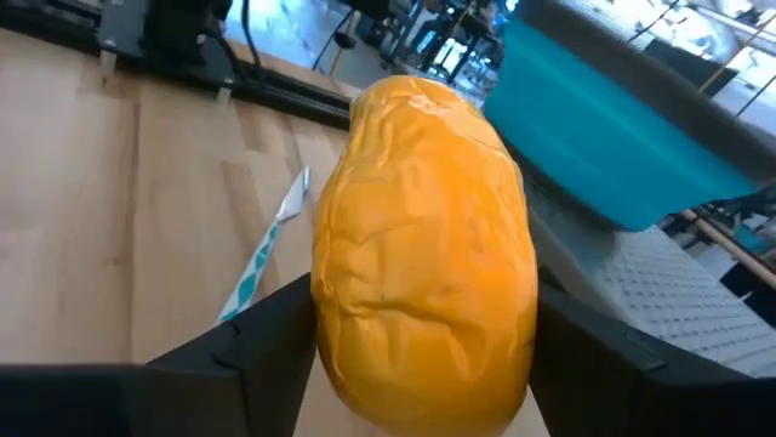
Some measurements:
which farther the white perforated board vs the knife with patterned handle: knife with patterned handle
